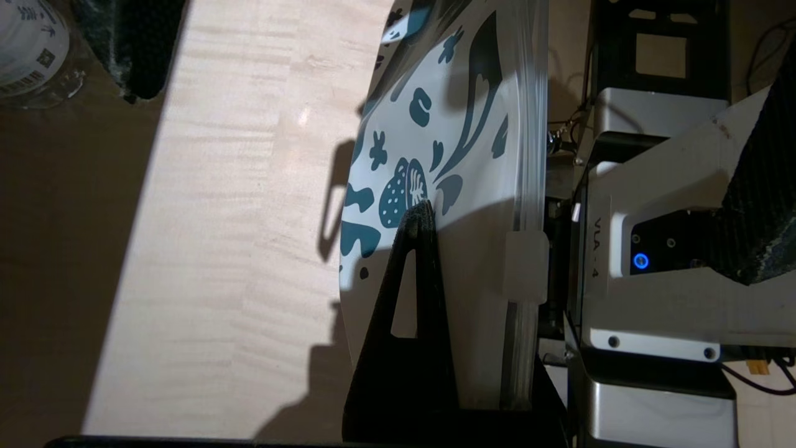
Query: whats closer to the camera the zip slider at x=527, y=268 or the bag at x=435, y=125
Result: the zip slider
